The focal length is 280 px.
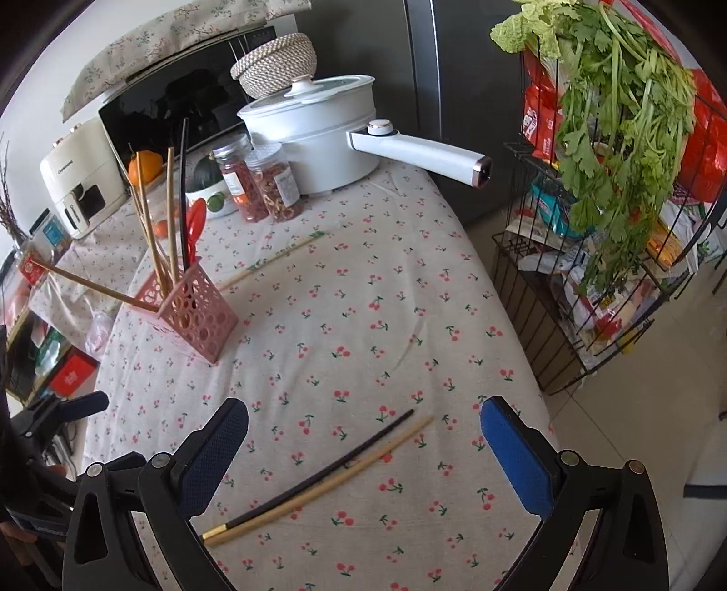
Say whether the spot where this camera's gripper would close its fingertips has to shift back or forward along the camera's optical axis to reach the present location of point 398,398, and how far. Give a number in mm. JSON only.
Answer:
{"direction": "forward", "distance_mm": 105}

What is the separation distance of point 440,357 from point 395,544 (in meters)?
0.17

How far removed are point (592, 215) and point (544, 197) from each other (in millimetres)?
175

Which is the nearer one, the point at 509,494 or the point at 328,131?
the point at 509,494

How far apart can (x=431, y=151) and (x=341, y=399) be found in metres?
0.29

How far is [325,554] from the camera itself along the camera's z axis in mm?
158

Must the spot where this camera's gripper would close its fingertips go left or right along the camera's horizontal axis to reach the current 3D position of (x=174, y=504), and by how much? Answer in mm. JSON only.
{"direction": "left", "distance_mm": 48}

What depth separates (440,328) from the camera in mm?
267

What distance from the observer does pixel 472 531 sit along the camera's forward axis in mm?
153

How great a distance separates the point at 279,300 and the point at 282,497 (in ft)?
0.71

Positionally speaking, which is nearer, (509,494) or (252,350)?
(509,494)

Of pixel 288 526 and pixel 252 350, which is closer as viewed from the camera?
pixel 288 526

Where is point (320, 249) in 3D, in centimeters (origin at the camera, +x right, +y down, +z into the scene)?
(-6.1, -9.3, 35.9)

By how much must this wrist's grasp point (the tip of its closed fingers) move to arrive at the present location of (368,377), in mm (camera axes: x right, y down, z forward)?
(1, 15, 121)

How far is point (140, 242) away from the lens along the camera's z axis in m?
0.55

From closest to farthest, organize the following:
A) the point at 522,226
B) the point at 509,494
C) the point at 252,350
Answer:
the point at 509,494 < the point at 252,350 < the point at 522,226

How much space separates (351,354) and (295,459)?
11.1cm

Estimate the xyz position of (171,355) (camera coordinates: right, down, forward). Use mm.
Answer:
(-250, 46, 297)

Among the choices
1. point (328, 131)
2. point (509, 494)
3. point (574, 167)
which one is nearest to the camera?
point (574, 167)

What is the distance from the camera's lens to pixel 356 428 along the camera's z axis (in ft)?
0.73

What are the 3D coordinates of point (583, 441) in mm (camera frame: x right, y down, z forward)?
(466, 260, 424)

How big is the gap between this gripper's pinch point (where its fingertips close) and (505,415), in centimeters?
6.4

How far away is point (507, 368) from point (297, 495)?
212 millimetres

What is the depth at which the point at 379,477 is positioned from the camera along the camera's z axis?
193mm

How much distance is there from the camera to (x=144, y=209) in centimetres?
19.8

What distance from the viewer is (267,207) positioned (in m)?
0.40

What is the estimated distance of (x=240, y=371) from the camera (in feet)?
0.89
